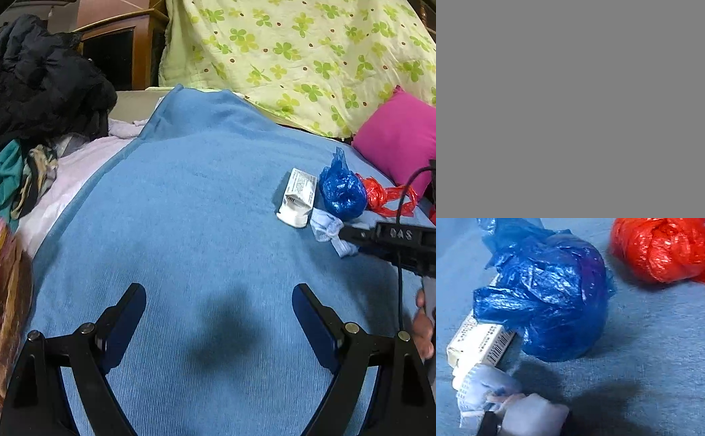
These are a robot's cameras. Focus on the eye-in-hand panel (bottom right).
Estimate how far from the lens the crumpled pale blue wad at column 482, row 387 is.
0.132 metres
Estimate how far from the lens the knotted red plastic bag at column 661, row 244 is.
0.122 metres
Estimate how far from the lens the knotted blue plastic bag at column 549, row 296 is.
0.110 metres
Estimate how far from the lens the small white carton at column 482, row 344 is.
0.163 metres
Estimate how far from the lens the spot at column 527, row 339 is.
0.123 metres
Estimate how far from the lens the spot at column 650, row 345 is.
0.132 metres
